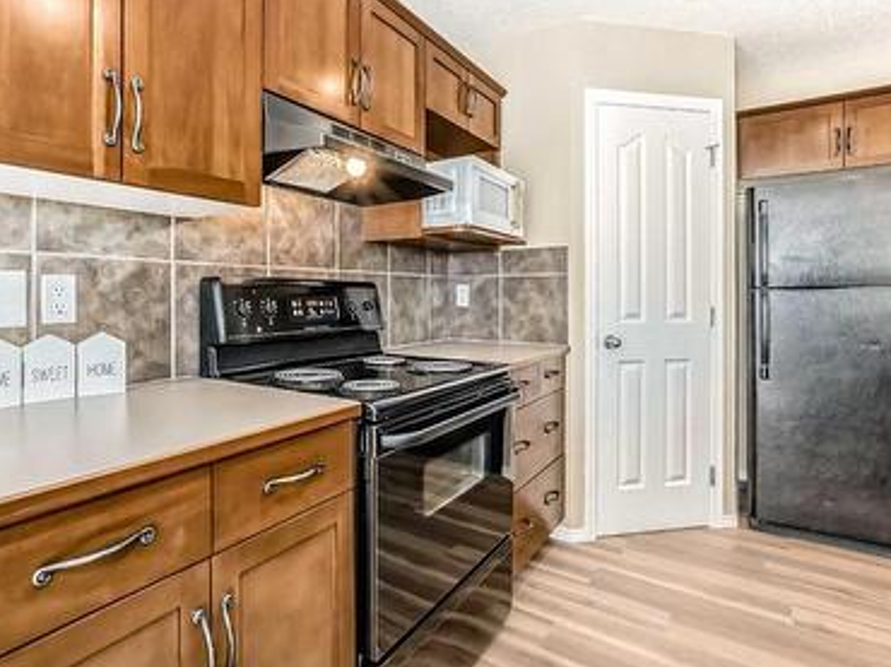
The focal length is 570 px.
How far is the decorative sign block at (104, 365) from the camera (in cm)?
136.6
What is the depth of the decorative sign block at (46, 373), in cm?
127.0
